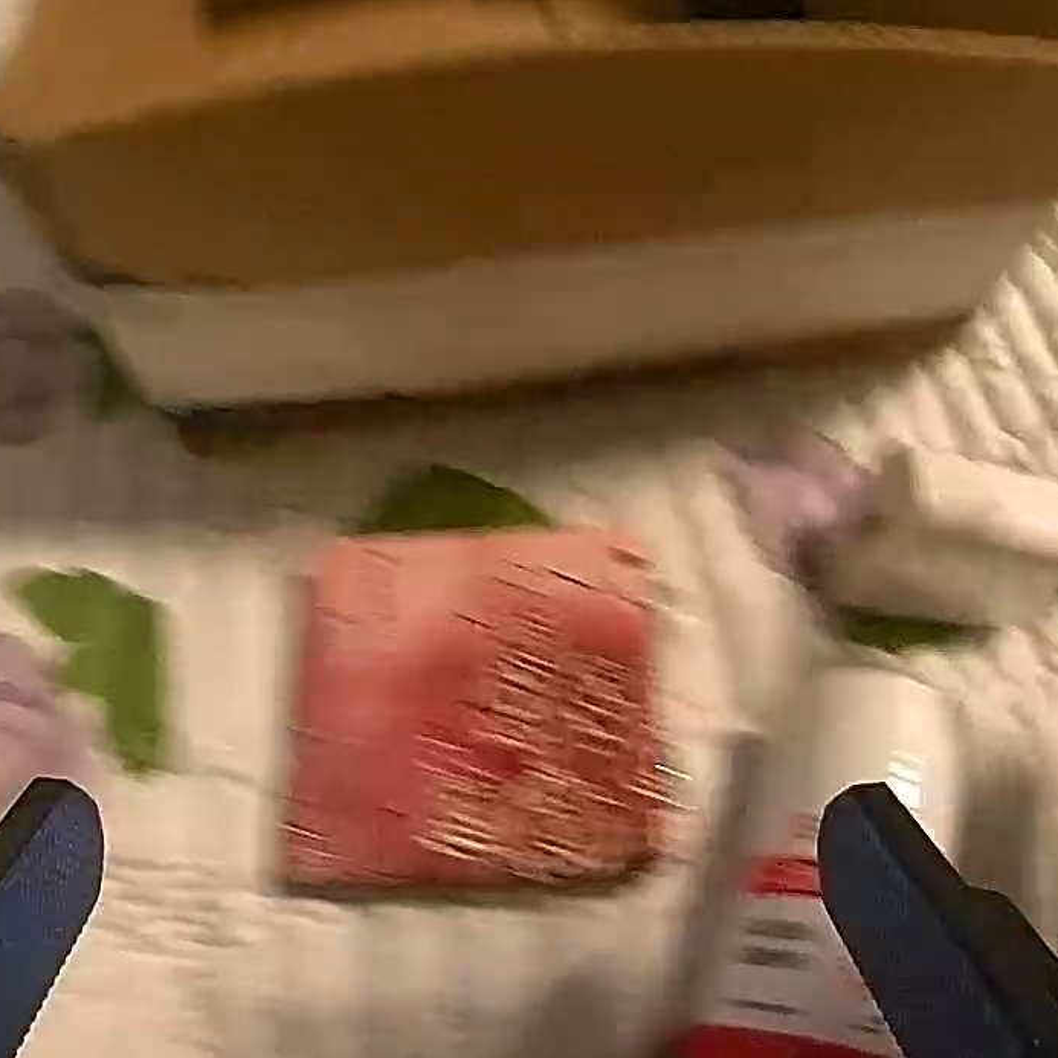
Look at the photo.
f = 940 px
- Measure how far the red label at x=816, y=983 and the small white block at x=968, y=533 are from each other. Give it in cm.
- The distance is about 9.3cm.
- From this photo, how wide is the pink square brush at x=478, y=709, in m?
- 0.067m, roughly.
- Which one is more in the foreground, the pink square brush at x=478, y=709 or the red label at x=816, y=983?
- Should be the red label.
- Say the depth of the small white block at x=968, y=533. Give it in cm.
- It's about 16.7cm away.
